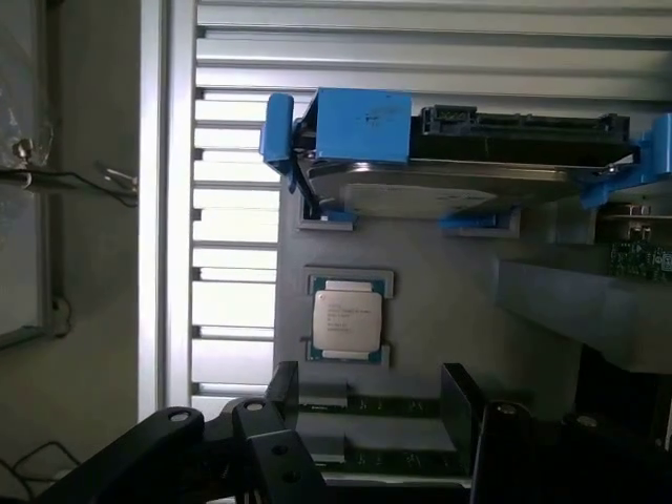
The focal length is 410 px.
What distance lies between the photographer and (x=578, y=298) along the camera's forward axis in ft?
0.56

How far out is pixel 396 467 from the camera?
260mm

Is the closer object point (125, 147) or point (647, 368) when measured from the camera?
point (647, 368)

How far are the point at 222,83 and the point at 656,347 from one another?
0.887ft

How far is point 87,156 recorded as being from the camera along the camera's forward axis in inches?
42.57

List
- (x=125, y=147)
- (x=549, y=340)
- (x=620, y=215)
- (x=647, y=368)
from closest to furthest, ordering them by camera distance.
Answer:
(x=647, y=368)
(x=620, y=215)
(x=549, y=340)
(x=125, y=147)

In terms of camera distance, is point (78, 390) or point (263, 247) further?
point (78, 390)

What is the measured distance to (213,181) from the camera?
27.7 centimetres

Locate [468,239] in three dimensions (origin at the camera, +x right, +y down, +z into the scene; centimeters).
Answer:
(8.7, -1.1, 26.7)

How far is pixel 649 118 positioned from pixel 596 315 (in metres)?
0.20

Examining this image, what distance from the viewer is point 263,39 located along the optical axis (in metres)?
0.27

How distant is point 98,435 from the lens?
44.82 inches

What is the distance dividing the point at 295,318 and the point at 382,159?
0.578 ft

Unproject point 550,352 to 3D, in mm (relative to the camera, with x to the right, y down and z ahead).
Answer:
(141, 62, 268)

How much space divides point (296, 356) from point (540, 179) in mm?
192

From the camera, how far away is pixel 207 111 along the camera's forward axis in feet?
0.90

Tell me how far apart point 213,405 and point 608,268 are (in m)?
0.27

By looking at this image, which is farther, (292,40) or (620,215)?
(292,40)

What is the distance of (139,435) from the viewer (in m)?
0.09

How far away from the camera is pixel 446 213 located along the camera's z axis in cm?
23.0

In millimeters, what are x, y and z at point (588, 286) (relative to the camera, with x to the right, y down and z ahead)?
(101, 12, 163)

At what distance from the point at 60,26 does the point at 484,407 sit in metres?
1.38

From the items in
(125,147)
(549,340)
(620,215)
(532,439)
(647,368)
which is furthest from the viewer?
(125,147)
